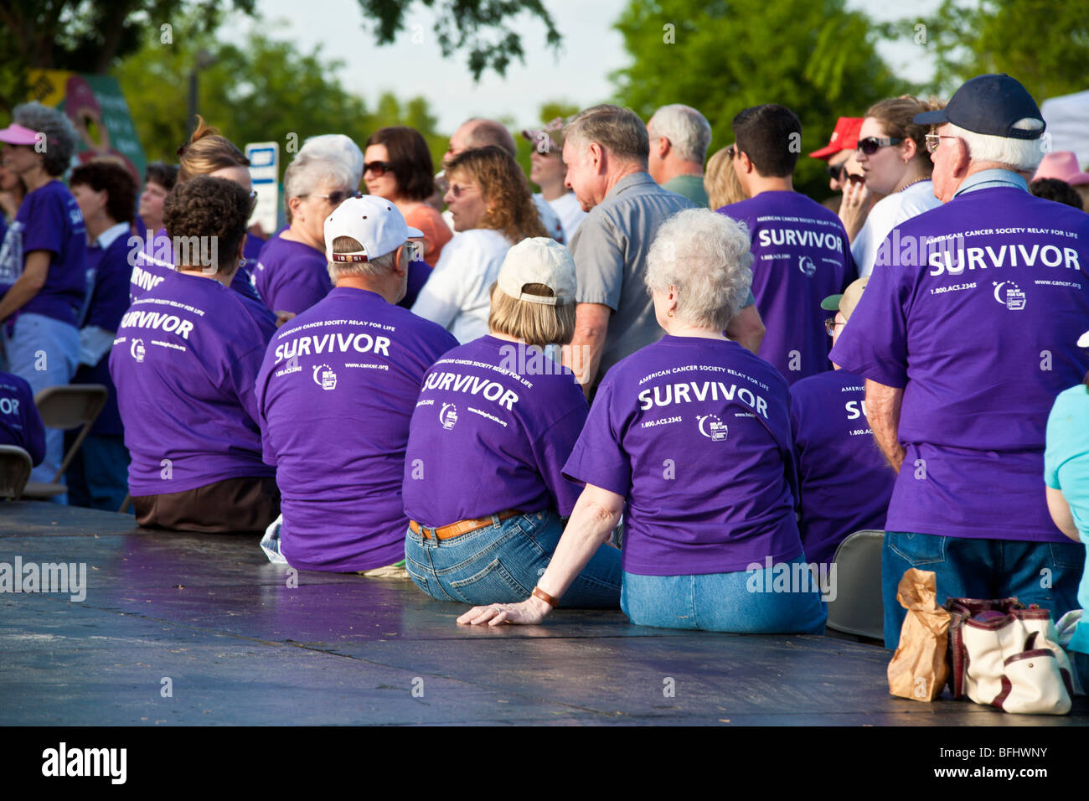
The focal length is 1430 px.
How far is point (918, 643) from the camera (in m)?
3.87
